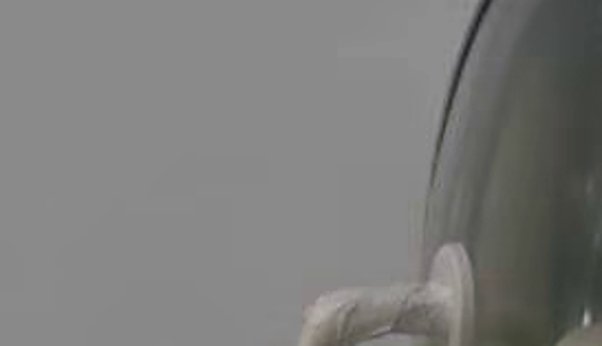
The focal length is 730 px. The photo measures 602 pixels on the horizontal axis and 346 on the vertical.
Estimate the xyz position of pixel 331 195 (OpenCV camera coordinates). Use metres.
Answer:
(0.020, 0.016, 0.498)

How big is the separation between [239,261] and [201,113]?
0.103 m

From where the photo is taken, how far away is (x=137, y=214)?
18.88 inches

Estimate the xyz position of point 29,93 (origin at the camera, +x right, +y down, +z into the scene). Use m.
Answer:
(-0.181, -0.052, 0.487)

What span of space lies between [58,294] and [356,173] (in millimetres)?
215

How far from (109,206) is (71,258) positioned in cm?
4.3

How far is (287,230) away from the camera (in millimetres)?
490

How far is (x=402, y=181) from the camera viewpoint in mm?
509

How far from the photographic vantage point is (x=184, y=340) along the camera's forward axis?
46.7 centimetres

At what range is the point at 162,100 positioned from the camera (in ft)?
1.632

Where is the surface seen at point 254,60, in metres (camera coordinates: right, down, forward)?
(-0.033, -0.076, 0.511)

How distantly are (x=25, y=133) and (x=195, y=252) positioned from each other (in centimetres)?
13.8

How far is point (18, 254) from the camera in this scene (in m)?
0.464

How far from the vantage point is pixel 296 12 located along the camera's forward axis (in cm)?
52.2

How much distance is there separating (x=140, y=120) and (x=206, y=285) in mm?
120

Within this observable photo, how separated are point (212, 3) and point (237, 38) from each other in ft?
0.098

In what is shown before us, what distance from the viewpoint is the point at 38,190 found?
47.4 cm

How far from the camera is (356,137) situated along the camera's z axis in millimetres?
509
